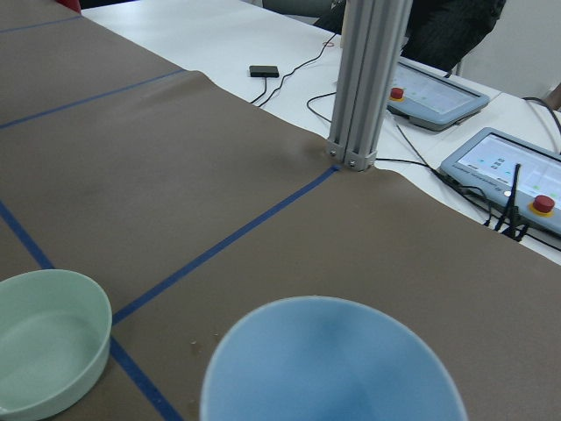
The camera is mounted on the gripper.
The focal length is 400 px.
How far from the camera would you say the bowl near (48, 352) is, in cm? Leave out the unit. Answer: 31.5
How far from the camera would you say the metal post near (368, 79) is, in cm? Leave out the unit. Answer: 46.0
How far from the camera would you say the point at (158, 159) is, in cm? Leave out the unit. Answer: 50.6
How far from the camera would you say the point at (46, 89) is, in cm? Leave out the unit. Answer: 61.1
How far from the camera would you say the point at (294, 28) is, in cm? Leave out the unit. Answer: 100.7
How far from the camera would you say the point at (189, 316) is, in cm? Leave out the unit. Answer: 35.1
